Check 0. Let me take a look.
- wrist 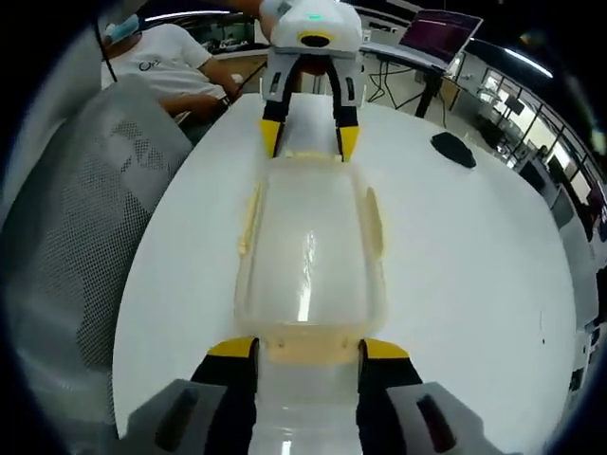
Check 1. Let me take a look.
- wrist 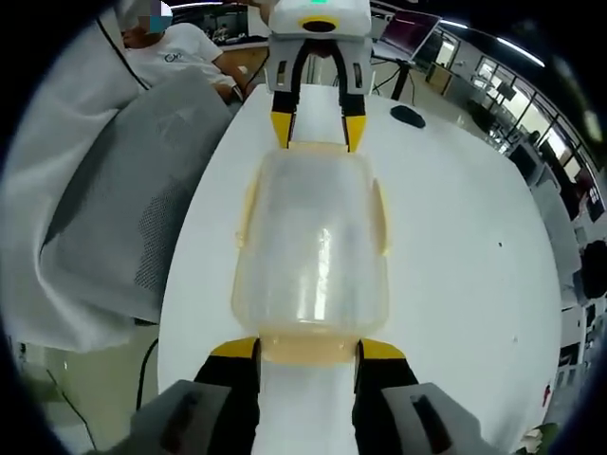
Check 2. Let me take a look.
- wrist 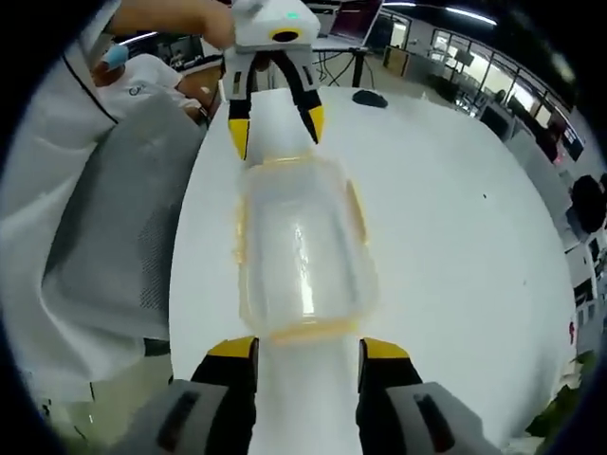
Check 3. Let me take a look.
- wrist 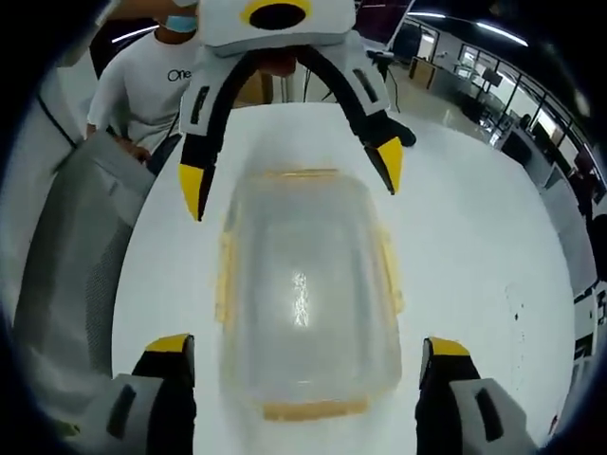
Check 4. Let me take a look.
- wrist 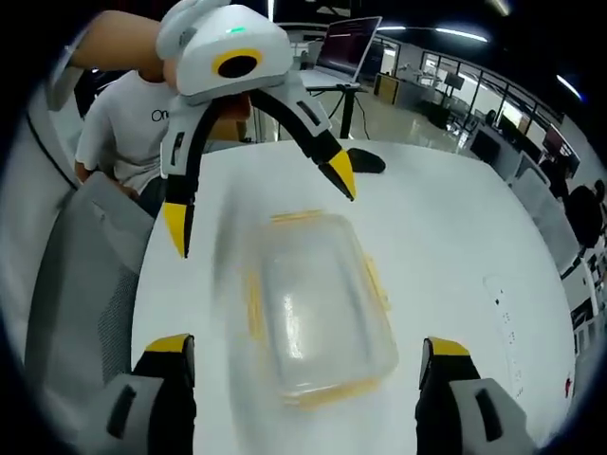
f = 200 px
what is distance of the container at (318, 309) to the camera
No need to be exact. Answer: 23 centimetres.
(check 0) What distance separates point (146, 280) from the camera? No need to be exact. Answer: 14 centimetres.
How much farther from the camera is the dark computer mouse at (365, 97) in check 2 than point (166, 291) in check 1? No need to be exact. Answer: 22 centimetres.
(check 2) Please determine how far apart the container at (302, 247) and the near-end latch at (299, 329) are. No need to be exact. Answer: 10 centimetres.
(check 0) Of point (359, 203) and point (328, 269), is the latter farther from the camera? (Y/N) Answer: N.
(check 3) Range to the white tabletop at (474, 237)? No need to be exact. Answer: 23 centimetres.
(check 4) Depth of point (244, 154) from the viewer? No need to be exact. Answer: 43 centimetres.
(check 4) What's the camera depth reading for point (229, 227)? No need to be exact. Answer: 30 centimetres.
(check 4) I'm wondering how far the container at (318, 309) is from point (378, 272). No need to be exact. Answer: 10 centimetres.
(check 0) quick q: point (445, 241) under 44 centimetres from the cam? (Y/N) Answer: Y.
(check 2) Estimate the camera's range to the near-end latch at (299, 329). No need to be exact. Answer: 20 centimetres.
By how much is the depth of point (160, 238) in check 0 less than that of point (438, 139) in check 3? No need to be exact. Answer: 19 centimetres.
